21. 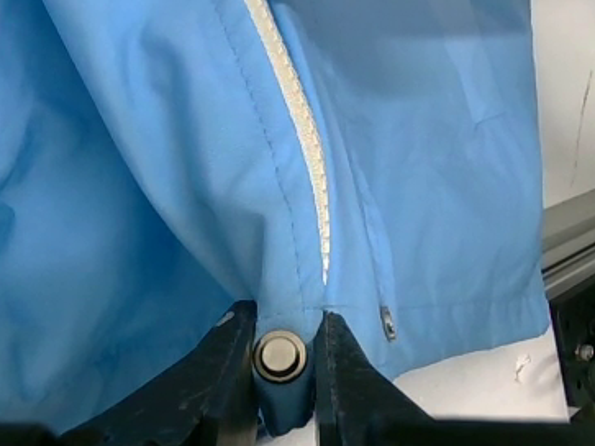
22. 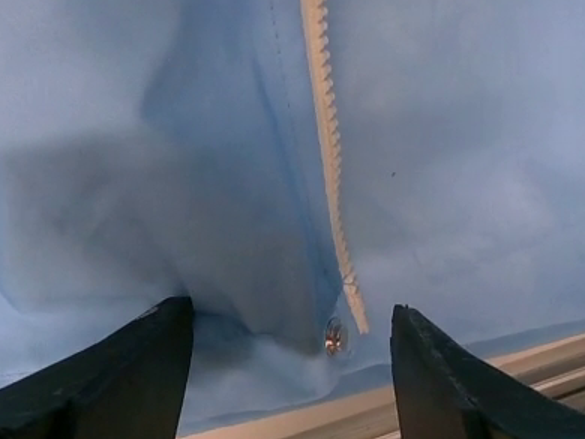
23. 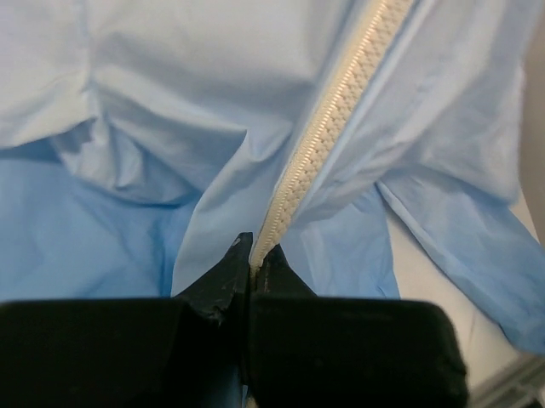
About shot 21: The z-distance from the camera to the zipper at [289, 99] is 15.0 cm.
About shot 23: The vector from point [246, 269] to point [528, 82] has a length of 71.7 cm.
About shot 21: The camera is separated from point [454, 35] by 30.9 cm.
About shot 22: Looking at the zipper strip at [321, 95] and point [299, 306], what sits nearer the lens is the zipper strip at [321, 95].
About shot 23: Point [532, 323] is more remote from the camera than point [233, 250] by 35.2 cm.
